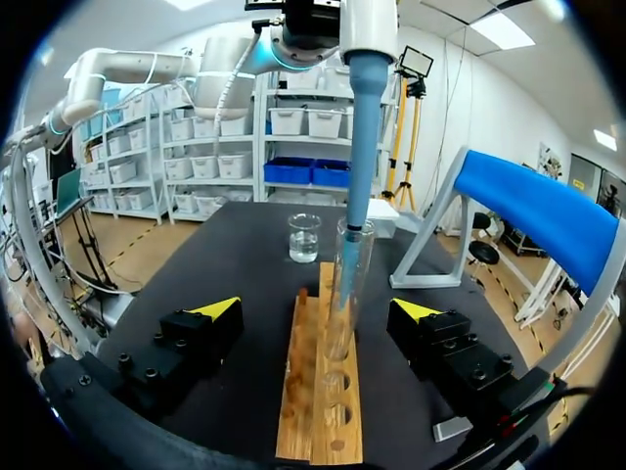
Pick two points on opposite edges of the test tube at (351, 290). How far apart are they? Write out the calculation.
Actual span ~ 1.8 cm
Opposite edges: (333, 288), (362, 292)
Span in the image = sqrt((362 - 333)**2 + (292 - 288)**2) = 29 px
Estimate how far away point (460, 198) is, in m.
2.23
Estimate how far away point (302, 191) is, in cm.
223.1
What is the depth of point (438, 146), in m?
2.03
